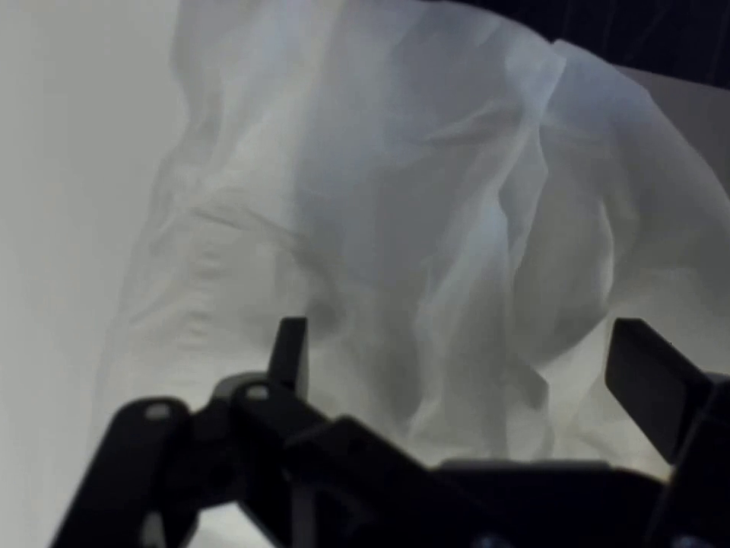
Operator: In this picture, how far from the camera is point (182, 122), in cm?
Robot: approximately 16.4 cm
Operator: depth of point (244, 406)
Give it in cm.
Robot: approximately 10.6 cm
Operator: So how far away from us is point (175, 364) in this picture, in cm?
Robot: approximately 18.1 cm
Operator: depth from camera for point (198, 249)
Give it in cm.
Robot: approximately 17.4 cm
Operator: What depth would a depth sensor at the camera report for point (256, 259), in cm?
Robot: approximately 17.5 cm
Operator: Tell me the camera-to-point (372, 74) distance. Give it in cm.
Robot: approximately 16.3 cm
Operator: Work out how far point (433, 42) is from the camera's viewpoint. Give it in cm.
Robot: approximately 16.1 cm
